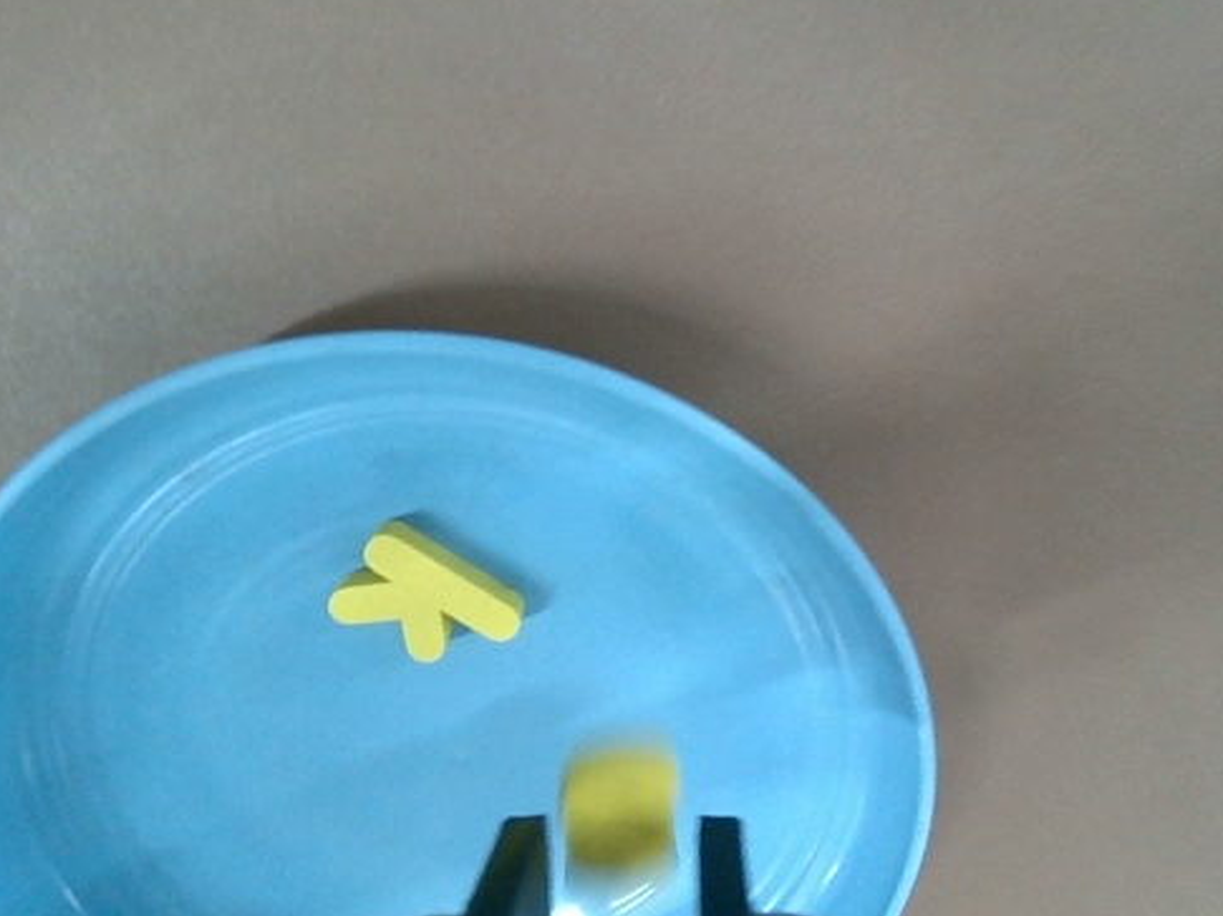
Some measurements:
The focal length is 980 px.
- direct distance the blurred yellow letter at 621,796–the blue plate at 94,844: 12.9 centimeters
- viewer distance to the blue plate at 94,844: 20.5 centimeters
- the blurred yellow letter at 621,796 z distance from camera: 15.4 centimeters
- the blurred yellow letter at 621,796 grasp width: 1.8 centimeters
